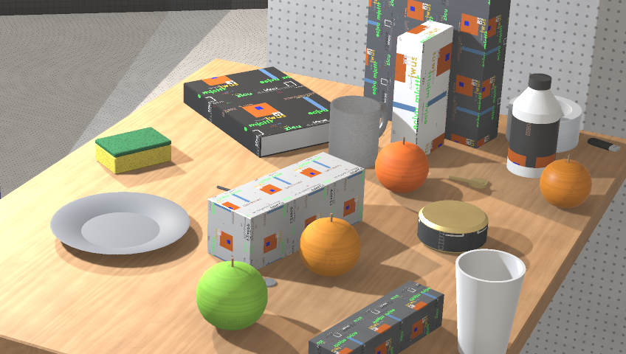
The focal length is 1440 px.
The book near (262, 110) has a depth from the camera of two hundred four centimetres.
The sponge near (133, 150) has a depth from the camera of one hundred ninety centimetres.
The can near (452, 226) has a depth from the camera of one hundred seventy-two centimetres.
The spot at pixel (329, 31) has a depth from the camera of two hundred forty-five centimetres.
The spot at pixel (12, 117) has a depth from the camera of three hundred seventy-one centimetres.
The plate near (119, 223) has a depth from the camera of one hundred seventy-six centimetres.
The vector from the can near (452, 226) to the spot at pixel (329, 31) has a length of eighty-one centimetres.
